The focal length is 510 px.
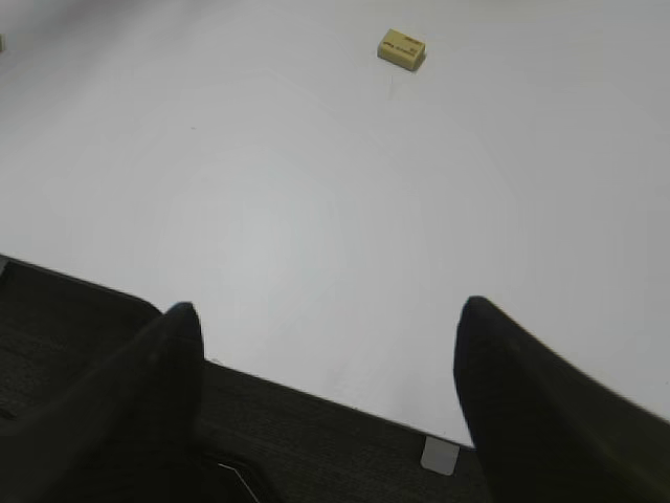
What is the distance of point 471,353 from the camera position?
0.362ft

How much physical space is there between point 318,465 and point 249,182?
724mm

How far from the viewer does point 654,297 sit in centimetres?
32.5

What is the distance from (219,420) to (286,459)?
0.465ft

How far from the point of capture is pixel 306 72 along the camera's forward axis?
39.9 cm

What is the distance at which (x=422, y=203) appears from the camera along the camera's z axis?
0.351m

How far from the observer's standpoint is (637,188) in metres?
0.357

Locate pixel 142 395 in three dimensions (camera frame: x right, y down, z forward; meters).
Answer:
(-0.032, 0.027, 0.086)

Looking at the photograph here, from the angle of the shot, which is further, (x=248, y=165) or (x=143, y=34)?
(x=143, y=34)

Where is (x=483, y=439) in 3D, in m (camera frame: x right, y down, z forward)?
(0.030, 0.042, 0.106)

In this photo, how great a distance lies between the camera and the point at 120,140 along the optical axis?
372 mm

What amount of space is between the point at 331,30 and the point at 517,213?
208mm

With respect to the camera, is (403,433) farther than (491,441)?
Yes

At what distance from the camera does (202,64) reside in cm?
40.2

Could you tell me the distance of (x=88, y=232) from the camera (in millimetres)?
343

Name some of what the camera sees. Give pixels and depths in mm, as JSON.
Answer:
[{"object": "white desk", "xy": [263, 211], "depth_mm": 349}]

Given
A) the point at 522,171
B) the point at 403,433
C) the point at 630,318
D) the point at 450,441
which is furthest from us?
the point at 403,433

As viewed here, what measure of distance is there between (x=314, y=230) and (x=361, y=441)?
708 mm
